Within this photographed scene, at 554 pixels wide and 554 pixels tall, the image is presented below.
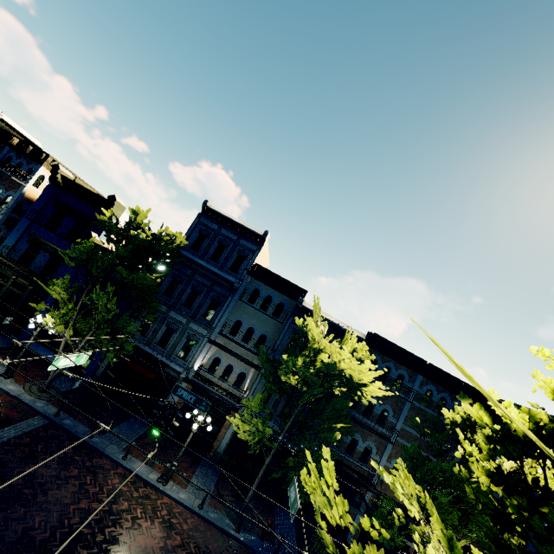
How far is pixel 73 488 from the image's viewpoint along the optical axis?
10.7 m

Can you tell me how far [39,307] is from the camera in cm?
1534

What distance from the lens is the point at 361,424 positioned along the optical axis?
55.8 ft

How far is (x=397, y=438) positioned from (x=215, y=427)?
11700 millimetres

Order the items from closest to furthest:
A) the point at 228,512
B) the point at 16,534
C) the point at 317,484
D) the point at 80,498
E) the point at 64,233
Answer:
the point at 317,484, the point at 16,534, the point at 80,498, the point at 228,512, the point at 64,233

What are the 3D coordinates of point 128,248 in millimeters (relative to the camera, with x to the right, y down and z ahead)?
(-7763, -1471, 14484)

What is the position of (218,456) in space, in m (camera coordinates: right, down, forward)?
(-3.62, 11.12, 17.16)

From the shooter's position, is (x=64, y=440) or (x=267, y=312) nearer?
(x=64, y=440)

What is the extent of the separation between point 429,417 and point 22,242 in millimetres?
28930

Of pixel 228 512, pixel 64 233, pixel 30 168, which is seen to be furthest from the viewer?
pixel 30 168

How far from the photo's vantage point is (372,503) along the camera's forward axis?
17.0 m

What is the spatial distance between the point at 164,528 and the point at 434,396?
54.2 feet

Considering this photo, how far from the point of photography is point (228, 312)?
19.0 meters

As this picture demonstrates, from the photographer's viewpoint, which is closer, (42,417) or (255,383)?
(42,417)

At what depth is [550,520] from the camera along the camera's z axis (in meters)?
2.19

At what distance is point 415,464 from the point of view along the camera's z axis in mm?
14227

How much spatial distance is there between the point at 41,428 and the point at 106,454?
306 cm

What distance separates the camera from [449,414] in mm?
14562

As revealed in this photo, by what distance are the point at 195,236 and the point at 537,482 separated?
1979 cm

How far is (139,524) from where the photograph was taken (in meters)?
10.7

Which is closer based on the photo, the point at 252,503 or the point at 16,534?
the point at 16,534

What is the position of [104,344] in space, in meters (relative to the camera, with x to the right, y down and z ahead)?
(-9.90, 3.85, 15.88)

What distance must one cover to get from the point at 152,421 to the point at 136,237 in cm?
1001
